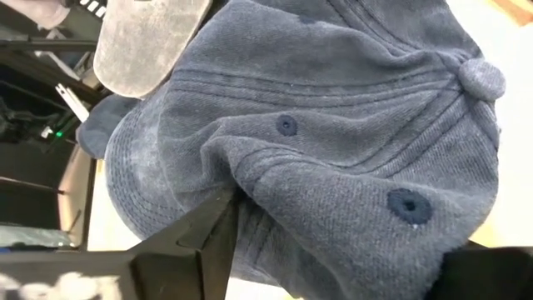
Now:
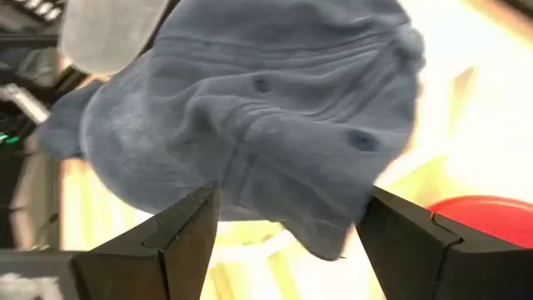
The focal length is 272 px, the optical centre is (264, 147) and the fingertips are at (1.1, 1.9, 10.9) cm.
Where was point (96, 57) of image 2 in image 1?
[121, 79]
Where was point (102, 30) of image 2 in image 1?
[130, 52]
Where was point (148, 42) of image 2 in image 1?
[170, 70]
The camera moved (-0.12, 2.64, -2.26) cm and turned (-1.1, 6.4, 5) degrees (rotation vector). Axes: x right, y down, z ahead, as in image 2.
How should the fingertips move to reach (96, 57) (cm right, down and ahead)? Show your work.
Match in image 1: (121, 79)
Lens distortion: small
Corrected for the turn = (121, 79) rotated by (1.1, -6.4, -5) degrees = (73, 84)
Parallax in y = 84 - 57 = 27 px
Pixels from centre = 84 - 147 = -63 px
Depth = (focal length * move down - pixels from centre * move ahead) / parallax = (272 * 2.64 - (-63) * (-2.26)) / 27 = (718.08 - 142.38) / 27 = 575.7 / 27 = 21.3 cm
Right of the camera: about -13.4 cm
Down from the camera: about -7.1 cm
From the fingertips = (right, down, depth) - fingertips = (-13.4, -7.1, 21.3) - (1.1, 1.9, 10.9) = (-14.5, -9.0, 10.4) cm
Between the fingers? no
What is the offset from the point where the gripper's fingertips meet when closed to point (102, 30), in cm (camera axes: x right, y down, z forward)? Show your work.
Match in image 1: (130, 52)
Lens distortion: small
Corrected for the turn = (130, 52) rotated by (1.1, -6.4, -5) degrees = (80, 54)
Parallax in y = 54 - 30 = 24 px
Pixels from centre = 54 - 147 = -93 px
Depth = (focal length * move down - pixels from centre * move ahead) / parallax = (272 * 2.64 - (-93) * (-2.26)) / 24 = (718.08 - 210.18) / 24 = 507.9 / 24 = 21.2 cm
Right of the camera: about -12.8 cm
Down from the camera: about -9.3 cm
From the fingertips = (right, down, depth) - fingertips = (-12.8, -9.3, 21.2) - (1.1, 1.9, 10.9) = (-13.9, -11.2, 10.3) cm
Between the fingers? no
